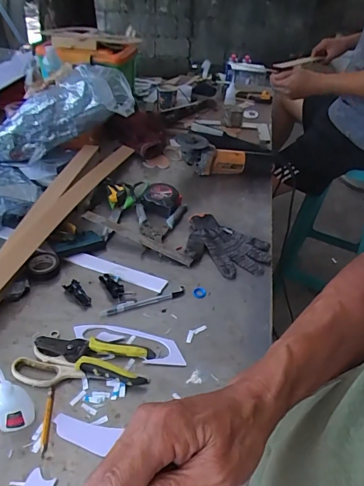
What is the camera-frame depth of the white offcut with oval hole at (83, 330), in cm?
59.8
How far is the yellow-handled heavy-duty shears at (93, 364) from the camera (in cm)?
56.8
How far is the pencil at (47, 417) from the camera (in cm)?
49.5
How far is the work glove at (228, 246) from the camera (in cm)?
79.7
